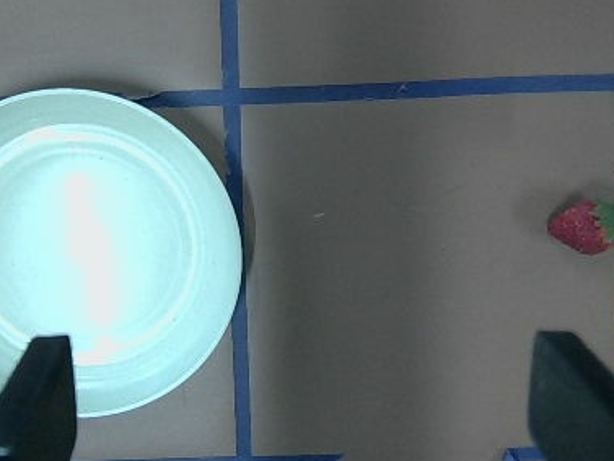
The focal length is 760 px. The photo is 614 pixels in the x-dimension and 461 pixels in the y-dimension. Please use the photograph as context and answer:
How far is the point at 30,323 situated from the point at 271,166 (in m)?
0.175

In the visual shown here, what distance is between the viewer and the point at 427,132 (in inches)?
17.73

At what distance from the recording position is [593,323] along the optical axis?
0.489 metres

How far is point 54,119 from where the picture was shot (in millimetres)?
419

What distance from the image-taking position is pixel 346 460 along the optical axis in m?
0.505

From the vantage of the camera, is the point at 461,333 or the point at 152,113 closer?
the point at 152,113

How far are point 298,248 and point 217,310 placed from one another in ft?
0.202

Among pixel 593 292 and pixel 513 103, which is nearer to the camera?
pixel 513 103

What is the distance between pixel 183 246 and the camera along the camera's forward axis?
45.2 centimetres

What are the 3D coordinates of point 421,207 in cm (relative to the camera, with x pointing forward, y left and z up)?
(46.2, -6.8, 1.4)

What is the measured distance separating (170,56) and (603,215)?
10.27 inches

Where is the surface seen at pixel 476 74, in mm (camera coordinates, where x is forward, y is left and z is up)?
(443, -97, 90)

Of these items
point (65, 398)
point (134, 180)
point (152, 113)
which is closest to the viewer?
point (65, 398)

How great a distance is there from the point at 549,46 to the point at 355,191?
13.8 centimetres

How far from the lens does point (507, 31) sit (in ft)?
1.436

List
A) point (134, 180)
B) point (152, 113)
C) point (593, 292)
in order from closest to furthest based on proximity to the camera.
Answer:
point (152, 113), point (134, 180), point (593, 292)

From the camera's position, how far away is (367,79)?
1.442 ft

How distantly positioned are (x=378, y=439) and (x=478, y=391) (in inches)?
2.73

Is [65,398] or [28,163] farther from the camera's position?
[28,163]

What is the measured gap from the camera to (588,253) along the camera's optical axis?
451mm

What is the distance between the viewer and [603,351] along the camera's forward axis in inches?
19.49

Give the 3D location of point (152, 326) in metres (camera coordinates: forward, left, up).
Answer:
(0.464, 0.094, -0.058)

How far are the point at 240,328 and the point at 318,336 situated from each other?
0.160 feet
